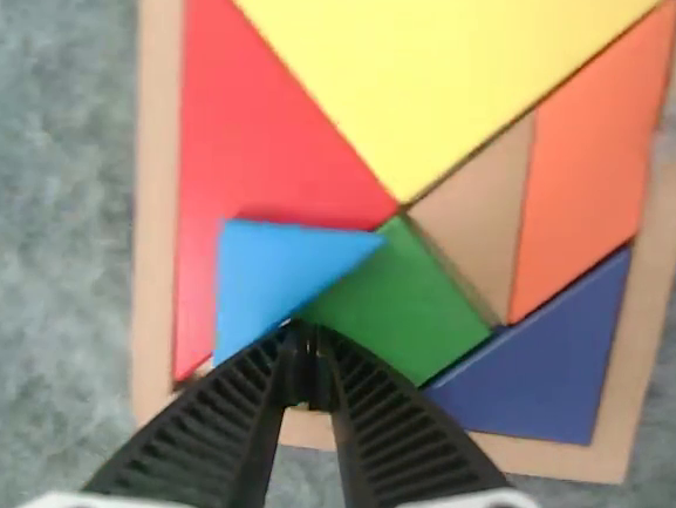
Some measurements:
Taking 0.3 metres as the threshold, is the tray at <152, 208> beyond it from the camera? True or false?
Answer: False.
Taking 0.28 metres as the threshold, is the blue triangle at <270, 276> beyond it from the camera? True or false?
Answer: False.
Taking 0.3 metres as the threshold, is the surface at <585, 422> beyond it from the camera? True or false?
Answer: False.
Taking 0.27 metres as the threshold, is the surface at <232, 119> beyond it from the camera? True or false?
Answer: False.
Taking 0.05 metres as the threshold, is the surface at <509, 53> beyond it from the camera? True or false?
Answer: True.
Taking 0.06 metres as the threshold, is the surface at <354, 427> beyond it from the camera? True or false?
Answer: True.
